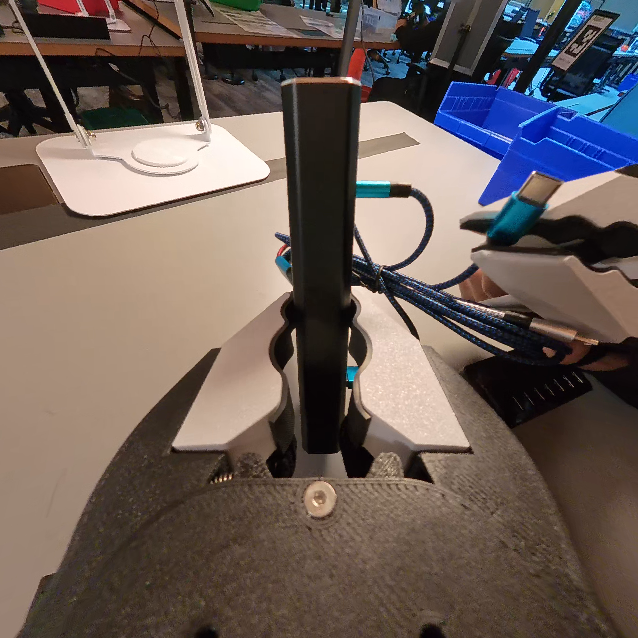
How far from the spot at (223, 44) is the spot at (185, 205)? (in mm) 1564 mm
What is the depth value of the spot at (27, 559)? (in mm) 127 mm
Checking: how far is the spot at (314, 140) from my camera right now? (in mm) 83 mm
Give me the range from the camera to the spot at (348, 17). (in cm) 49 cm
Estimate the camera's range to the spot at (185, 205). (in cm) 29 cm
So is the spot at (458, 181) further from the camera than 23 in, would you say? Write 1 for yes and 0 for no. 0
